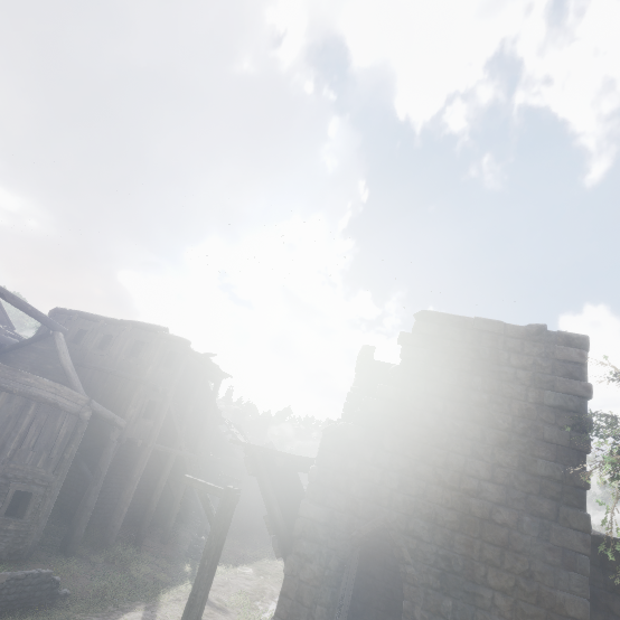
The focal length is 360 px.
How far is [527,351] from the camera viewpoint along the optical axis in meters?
9.51

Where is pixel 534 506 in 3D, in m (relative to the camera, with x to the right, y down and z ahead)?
(4.97, 4.41, 7.96)

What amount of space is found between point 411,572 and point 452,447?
2913mm

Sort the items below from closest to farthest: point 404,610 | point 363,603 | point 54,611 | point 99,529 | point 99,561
point 404,610 → point 54,611 → point 363,603 → point 99,561 → point 99,529

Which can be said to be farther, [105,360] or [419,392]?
[105,360]

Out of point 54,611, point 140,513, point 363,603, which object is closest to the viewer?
point 54,611

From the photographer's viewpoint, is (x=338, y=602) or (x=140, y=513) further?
(x=140, y=513)

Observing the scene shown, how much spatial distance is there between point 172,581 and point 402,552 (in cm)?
1318

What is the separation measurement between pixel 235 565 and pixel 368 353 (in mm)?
16986

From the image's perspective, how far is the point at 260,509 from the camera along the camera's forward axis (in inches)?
1281

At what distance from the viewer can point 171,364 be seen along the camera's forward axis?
776 inches

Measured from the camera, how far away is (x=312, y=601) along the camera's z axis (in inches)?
306

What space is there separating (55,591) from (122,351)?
10.9m

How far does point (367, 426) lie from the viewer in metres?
9.28

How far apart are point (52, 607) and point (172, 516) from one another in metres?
11.3

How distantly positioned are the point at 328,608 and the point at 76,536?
40.7 ft

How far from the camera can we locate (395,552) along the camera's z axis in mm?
8059

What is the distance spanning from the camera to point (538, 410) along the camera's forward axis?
8.83 meters

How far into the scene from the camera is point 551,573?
7392 millimetres

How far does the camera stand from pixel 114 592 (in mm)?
11958

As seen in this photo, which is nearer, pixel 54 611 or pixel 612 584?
pixel 612 584

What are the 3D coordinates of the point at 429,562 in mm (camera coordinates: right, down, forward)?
(2626, 5624, 7779)

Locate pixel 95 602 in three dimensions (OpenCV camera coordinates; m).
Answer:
(-6.98, 9.58, 10.96)
